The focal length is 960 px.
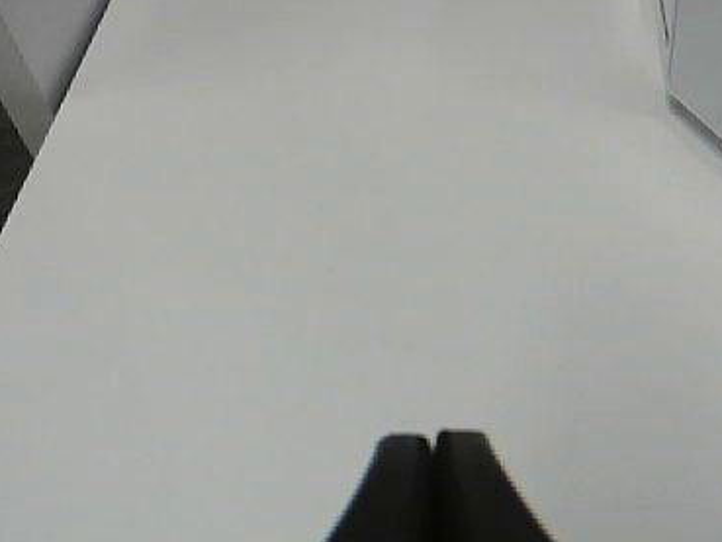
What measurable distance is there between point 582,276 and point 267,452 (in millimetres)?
168

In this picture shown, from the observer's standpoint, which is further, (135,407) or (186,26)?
(186,26)

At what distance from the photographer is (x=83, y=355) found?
472mm

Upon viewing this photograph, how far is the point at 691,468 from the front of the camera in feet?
1.26

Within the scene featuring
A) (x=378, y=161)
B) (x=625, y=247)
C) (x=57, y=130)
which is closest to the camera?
(x=625, y=247)

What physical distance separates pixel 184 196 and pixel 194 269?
56 millimetres

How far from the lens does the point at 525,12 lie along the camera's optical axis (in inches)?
23.66

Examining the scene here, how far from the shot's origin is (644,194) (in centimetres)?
48.5

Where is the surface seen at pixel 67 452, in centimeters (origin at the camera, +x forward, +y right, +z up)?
(43.7, -12.8, -7.9)

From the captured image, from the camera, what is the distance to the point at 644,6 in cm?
58.6

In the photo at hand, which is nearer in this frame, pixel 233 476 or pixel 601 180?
pixel 233 476

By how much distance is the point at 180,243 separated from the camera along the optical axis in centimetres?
51.2

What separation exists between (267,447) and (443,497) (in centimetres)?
33.1

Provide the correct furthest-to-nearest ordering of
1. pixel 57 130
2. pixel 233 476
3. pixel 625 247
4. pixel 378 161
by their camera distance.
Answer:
pixel 57 130 > pixel 378 161 > pixel 625 247 > pixel 233 476

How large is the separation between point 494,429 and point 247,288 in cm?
14.8

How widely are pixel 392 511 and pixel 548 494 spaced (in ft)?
1.00

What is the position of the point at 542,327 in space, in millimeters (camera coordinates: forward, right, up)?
(440, 84, -26)

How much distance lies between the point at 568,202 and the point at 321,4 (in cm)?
24.4

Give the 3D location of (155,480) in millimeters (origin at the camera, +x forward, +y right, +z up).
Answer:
(420, -87, -89)

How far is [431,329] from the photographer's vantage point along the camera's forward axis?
449mm

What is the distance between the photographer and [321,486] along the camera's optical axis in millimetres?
405

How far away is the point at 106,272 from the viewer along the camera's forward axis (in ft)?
1.66

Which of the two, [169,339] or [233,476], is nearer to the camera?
[233,476]
